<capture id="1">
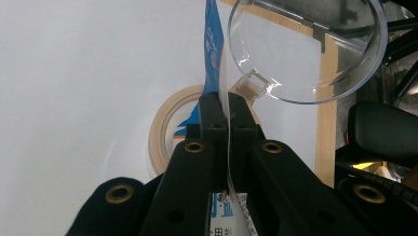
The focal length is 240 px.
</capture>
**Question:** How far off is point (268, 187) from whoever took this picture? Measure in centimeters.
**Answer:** 6.7

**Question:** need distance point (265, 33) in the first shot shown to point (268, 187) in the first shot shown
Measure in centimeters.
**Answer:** 29.6

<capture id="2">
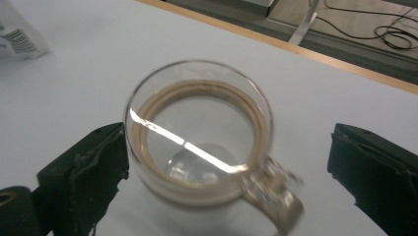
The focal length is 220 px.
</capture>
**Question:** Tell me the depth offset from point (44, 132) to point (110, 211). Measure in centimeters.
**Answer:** -4.3

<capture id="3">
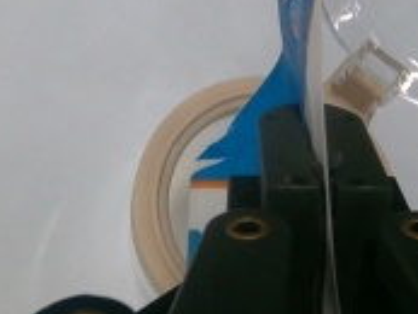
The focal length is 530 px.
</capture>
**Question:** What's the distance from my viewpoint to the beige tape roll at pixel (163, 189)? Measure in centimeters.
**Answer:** 14.7

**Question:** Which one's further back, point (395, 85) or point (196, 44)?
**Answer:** point (196, 44)

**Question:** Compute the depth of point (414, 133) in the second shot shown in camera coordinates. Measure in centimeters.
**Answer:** 23.1

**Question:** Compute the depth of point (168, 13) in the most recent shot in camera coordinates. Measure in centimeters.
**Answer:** 26.9

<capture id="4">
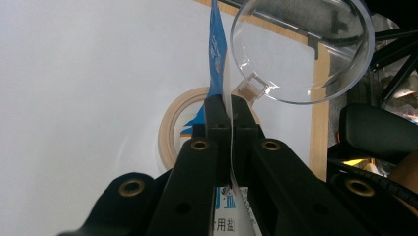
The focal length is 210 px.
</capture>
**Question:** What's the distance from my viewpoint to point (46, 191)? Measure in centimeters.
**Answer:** 19.6

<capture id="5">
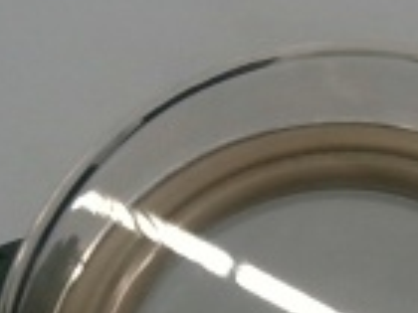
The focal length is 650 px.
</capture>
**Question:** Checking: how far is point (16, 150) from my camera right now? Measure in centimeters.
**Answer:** 22.3

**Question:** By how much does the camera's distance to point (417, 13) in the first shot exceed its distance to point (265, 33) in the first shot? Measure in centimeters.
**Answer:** 95.7

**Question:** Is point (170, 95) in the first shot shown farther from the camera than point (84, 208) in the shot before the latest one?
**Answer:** Yes.

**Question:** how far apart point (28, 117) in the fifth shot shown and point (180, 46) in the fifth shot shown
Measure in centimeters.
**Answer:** 5.8

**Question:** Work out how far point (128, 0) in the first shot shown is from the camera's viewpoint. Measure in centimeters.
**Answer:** 27.2

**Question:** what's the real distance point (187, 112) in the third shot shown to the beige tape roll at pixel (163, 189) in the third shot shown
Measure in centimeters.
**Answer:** 2.4

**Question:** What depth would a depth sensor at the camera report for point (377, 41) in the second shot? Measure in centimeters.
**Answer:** 142.9

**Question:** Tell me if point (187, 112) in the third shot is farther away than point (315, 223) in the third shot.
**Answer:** Yes.

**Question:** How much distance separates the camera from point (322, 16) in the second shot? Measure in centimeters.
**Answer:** 159.1

